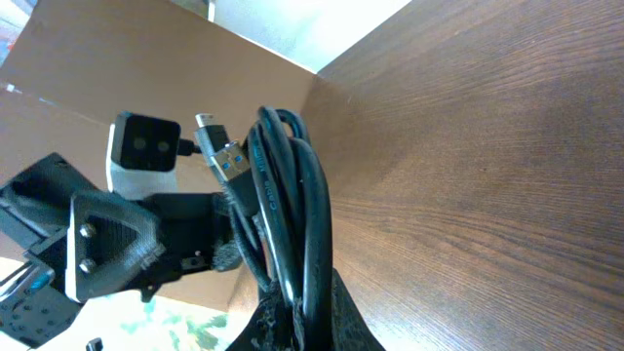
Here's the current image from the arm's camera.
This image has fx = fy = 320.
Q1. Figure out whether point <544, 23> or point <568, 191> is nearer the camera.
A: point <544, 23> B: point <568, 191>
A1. B

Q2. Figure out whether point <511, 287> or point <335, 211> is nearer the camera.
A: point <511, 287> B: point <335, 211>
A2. A

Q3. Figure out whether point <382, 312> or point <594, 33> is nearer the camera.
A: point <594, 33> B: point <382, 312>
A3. A

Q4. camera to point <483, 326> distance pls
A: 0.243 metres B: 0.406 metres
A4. A

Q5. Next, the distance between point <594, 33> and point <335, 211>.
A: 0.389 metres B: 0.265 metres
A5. A

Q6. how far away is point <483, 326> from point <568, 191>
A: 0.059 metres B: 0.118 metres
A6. B

